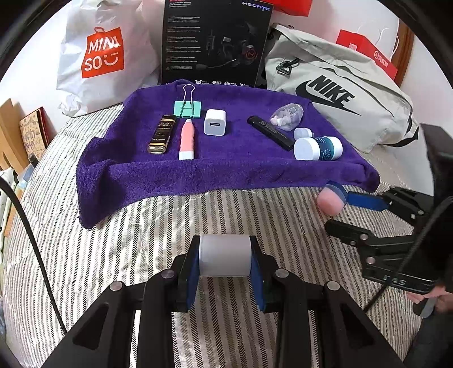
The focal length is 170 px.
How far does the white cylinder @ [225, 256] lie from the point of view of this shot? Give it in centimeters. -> approx. 9.9 centimeters
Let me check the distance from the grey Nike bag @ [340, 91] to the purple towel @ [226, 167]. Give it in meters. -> approx. 0.303 meters
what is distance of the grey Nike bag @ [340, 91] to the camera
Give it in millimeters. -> approx. 237 millimeters
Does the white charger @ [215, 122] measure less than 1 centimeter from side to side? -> no
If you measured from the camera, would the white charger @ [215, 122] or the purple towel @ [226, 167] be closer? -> the purple towel
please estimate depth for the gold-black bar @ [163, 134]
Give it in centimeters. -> approx. 19.5 centimeters
